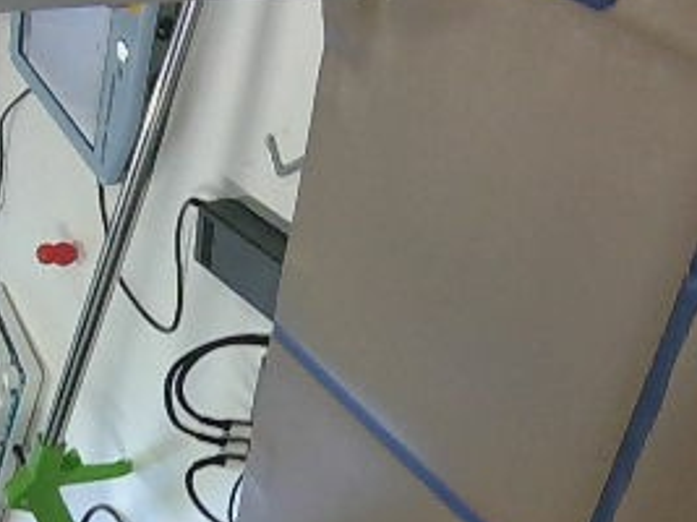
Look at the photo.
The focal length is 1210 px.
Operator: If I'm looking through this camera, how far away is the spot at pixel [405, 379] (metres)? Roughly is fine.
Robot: 0.61 m
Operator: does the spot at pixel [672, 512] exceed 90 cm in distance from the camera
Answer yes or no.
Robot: no
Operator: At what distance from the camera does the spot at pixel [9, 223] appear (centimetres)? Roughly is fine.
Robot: 118 cm
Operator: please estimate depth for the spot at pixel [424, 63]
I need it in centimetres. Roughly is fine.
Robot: 56 cm
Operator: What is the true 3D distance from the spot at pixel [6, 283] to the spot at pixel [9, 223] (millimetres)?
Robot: 71 mm
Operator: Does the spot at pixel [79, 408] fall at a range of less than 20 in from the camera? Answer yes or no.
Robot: no
